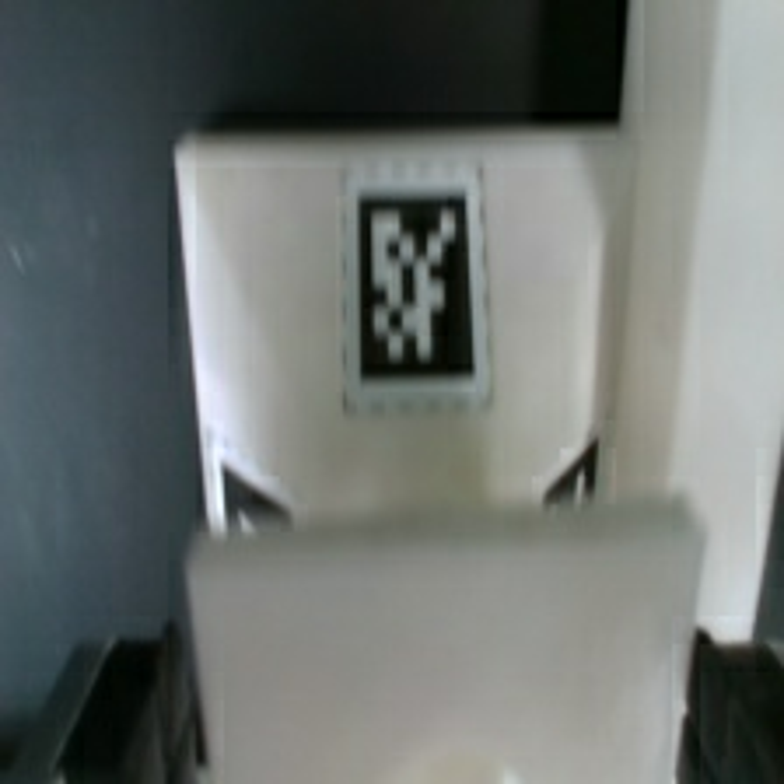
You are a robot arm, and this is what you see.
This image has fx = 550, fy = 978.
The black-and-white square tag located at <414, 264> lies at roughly 10 cm from the camera.
